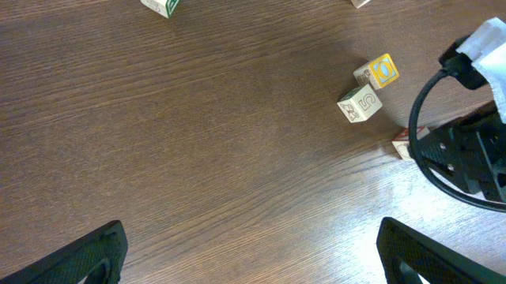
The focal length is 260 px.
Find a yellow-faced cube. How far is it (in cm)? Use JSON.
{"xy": [378, 73], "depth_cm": 28.6}
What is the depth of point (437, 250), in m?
0.068
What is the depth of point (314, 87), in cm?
30.4
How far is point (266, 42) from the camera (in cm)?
29.4
